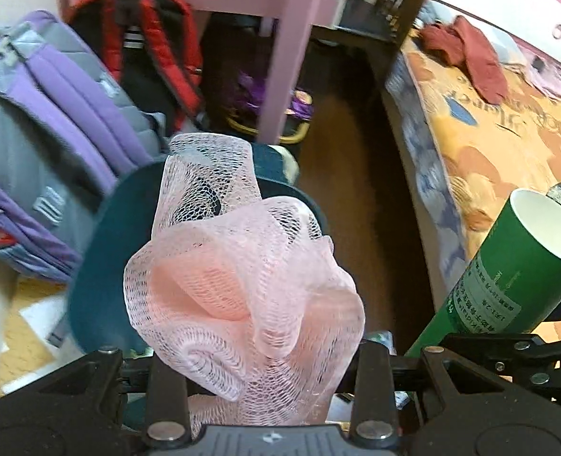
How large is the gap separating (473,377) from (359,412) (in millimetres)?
35

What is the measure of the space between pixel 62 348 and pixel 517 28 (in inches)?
93.33

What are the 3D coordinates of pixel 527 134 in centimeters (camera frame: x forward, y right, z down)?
(108.8, 94.5, -36.6)

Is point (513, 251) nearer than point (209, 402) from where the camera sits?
No

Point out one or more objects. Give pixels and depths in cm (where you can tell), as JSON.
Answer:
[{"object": "purple backpack", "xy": [23, 133], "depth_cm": 34.9}, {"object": "pink foam fruit net", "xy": [242, 294]}, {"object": "cup", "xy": [508, 275], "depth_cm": 12.0}, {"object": "dark teal bin", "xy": [103, 266], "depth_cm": 33.5}, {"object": "flowered bed", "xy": [531, 147], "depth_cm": 104.7}]

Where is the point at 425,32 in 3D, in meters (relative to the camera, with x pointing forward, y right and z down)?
(1.180, 0.581, -0.782)

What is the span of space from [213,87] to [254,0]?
0.859 m

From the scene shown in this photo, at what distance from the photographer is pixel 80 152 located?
0.394 m

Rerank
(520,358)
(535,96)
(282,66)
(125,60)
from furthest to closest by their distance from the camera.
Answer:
1. (535,96)
2. (282,66)
3. (125,60)
4. (520,358)

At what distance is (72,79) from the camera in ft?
1.354

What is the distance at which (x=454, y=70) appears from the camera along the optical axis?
3.817ft

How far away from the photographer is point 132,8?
0.515 metres

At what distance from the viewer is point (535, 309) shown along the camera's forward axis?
119 mm

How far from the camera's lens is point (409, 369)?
0.282 ft

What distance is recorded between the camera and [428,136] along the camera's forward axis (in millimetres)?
999

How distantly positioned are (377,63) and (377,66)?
0.015 m

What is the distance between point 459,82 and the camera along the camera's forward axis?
1.127 metres
